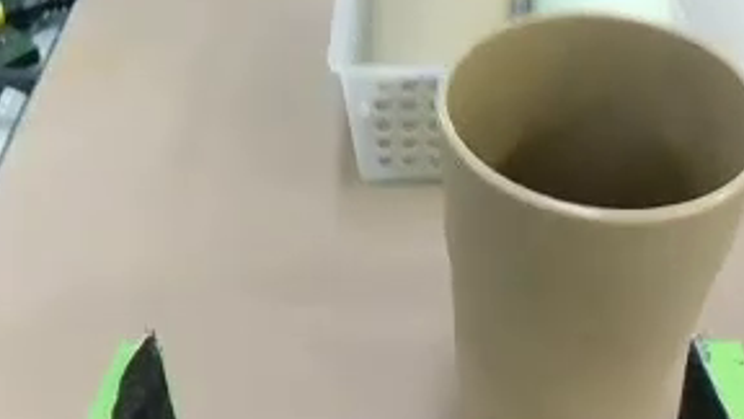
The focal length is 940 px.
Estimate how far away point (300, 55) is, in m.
0.525
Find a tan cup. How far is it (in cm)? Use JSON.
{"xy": [600, 135], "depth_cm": 28.6}
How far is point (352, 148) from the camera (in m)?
0.462
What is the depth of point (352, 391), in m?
0.347
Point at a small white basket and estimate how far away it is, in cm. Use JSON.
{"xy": [727, 6], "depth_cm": 48.7}
